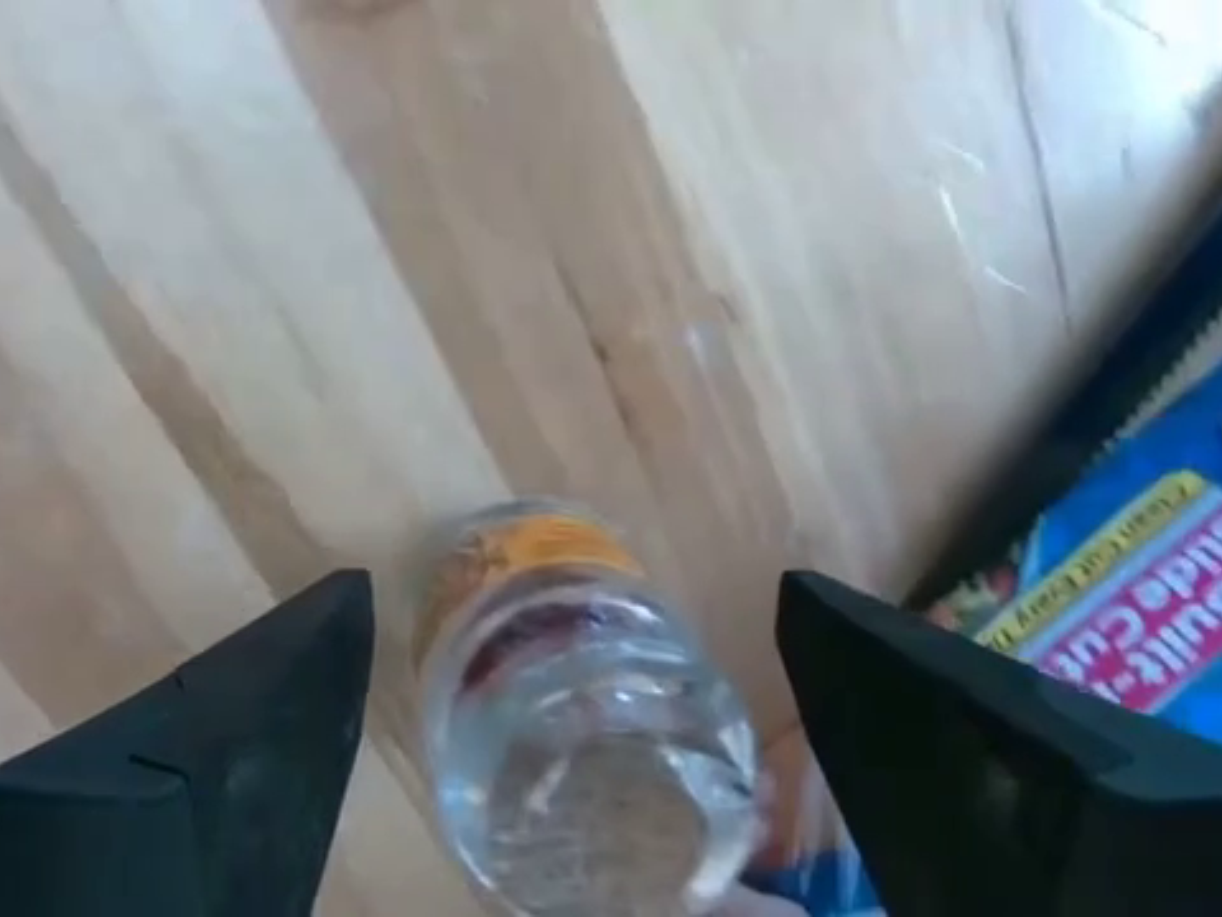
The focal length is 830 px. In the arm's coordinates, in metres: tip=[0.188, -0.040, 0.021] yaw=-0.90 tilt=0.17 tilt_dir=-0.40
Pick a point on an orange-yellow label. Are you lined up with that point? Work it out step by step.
Orange-yellow label: pixel (548, 538)
Where the gripper would land: (584, 605)
Gap right in the image ≈ -0.001 m
Gap up in the image ≈ 0.001 m
Image right, in the arm's axes = (cos(yaw), sin(yaw)) = (cos(-0.90), sin(-0.90)) = (0.622, -0.783)
Image up, in the arm's axes = (-sin(yaw), cos(yaw)) = (0.783, 0.622)
Move = gap right × image right + gap up × image up = -0.001 × (0.622, -0.783) + 0.001 × (0.783, 0.622) = (0.000, 0.001) m
New position = tip + move = (0.188, -0.040) + (0.000, 0.001) = (0.188, -0.039) m
Length of the move = √(0.000² + 0.001²) = 0.001 m
Lined up (within 0.02 m)? 0.001 < 0.02, so yes
